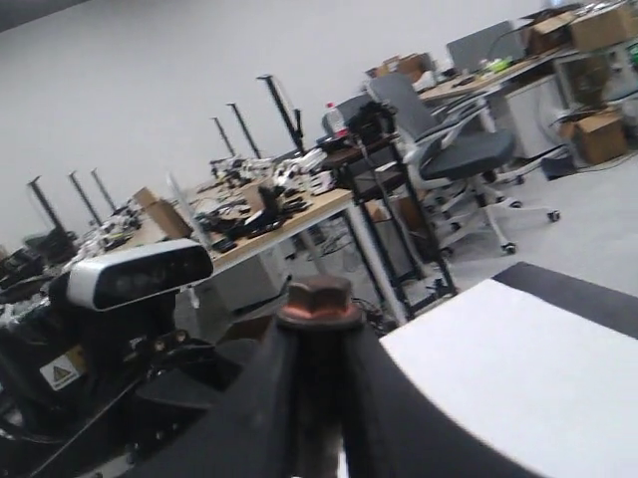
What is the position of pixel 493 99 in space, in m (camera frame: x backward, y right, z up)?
(-3.355, 1.194, 0.800)

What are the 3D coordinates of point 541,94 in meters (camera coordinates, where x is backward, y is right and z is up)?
(-3.288, 1.487, 0.816)

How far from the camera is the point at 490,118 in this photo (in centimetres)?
341.7

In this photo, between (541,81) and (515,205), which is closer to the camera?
(515,205)

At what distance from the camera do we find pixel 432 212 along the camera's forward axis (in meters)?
3.208

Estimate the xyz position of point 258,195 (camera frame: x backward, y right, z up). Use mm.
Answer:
(-2067, -257, 87)

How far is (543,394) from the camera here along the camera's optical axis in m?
0.563

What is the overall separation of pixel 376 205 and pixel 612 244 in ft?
3.616

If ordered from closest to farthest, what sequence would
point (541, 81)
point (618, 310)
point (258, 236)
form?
point (618, 310), point (258, 236), point (541, 81)

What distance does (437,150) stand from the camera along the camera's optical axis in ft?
8.968

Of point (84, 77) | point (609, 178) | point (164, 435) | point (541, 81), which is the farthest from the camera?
point (84, 77)

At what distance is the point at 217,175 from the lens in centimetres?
403.5

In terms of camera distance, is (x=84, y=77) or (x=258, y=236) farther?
(x=84, y=77)

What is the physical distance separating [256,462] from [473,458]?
1.09 inches

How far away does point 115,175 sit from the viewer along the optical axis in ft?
13.161

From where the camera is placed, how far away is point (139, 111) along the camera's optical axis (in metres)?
3.987

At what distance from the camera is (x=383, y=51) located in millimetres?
4437

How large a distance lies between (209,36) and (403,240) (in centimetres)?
257.7

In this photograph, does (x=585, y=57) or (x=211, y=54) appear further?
(x=211, y=54)

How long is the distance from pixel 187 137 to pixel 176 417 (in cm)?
412.8

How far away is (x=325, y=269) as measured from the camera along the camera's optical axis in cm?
315.7

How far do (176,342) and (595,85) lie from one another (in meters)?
3.581
